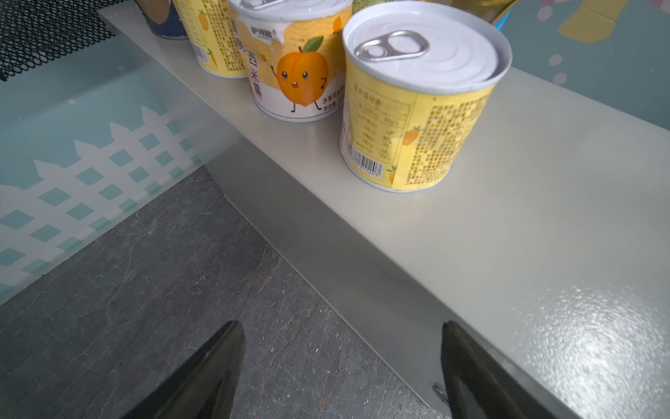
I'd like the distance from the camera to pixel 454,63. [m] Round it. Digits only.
0.10

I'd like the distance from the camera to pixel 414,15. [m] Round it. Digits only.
0.12

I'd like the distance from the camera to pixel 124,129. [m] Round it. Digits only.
0.47

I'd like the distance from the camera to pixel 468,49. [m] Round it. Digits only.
0.11

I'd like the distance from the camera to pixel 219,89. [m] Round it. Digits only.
0.19

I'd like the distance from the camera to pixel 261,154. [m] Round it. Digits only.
0.16

